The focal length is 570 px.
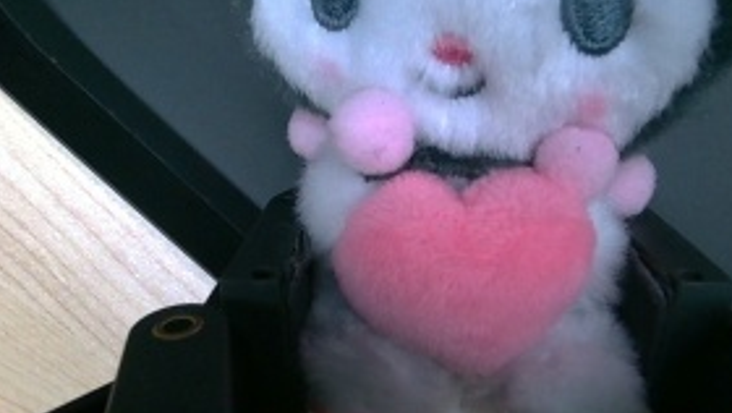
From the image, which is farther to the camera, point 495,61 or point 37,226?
point 37,226

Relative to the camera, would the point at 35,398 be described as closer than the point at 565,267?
No

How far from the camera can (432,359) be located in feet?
0.214

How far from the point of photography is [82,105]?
5.53 inches

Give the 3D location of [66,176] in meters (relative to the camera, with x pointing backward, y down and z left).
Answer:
(-0.148, -0.008, 0.075)

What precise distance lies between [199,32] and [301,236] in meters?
0.085

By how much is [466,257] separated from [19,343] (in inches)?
5.52

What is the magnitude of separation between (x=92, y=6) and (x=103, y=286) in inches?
2.76

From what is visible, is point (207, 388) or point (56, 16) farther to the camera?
point (56, 16)

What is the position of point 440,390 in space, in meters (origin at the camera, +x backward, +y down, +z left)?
(-0.067, 0.022, -0.009)

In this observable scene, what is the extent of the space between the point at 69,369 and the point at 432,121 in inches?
5.31

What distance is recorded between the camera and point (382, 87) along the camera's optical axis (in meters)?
0.064

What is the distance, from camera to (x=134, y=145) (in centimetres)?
14.4

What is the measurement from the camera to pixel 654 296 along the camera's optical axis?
0.070m

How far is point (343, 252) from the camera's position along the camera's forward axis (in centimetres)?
6.8

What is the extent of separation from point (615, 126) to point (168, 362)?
5.5 cm

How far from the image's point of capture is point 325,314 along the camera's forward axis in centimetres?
7.5

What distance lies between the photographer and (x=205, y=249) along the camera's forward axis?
130 millimetres

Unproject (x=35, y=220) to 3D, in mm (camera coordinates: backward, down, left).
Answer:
(-150, 4, 84)

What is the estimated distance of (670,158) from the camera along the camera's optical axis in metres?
0.141

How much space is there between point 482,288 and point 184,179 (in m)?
0.105
